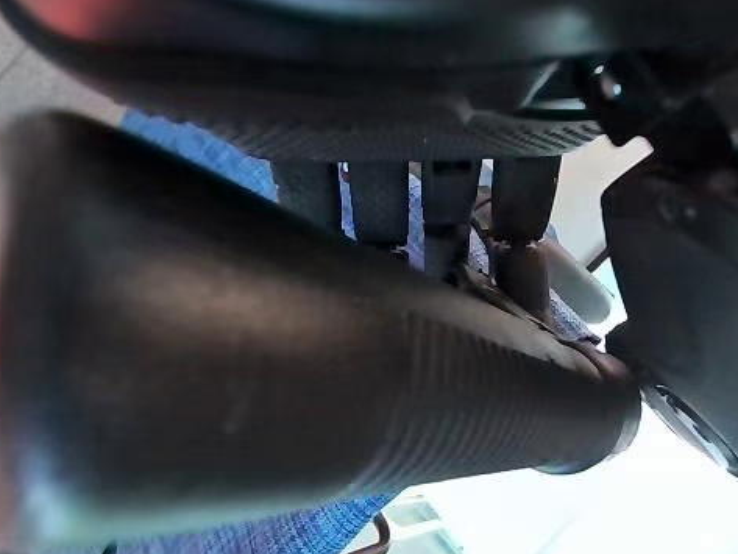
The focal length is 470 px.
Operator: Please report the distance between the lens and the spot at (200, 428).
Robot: 4.6 cm.
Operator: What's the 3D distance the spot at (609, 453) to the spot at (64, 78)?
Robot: 81.3 cm.
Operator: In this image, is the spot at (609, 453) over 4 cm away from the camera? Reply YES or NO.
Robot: YES.
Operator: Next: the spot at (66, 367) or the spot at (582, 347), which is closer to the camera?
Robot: The spot at (66, 367).
